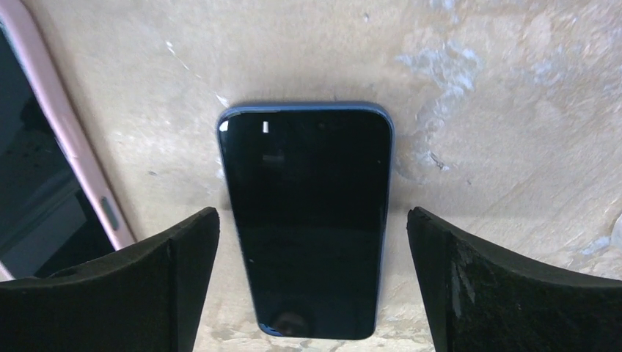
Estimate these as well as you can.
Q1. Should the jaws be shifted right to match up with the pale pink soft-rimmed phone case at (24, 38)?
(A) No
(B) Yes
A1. (A)

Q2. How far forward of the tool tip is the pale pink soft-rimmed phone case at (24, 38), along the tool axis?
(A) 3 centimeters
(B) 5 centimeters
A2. (A)

